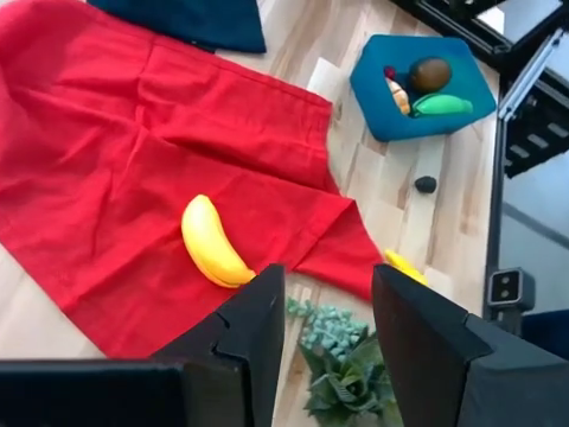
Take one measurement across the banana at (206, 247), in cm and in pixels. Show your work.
Physical size ≈ 3.7 cm
Edges: (191, 257), (225, 236)
Apparent size = √((225 − 191)² + (257 − 236)²) = 40 px
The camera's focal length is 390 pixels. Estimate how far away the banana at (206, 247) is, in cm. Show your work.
Distance from the camera = focal length × physical size / apparent size = 390 × 3.7 / 40 = 36.1 cm
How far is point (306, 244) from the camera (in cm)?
41.7
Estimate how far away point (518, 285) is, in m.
0.453
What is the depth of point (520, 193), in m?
2.030
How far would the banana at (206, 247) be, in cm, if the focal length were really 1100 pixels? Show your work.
Distance from the camera = focal length × physical size / apparent size = 1100 × 3.7 / 40 = 101.8 cm
